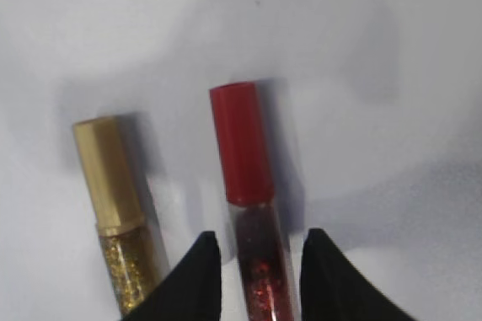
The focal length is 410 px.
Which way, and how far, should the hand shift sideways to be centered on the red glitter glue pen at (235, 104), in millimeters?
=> 6 mm to the left.
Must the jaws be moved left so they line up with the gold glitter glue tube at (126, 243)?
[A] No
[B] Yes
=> B
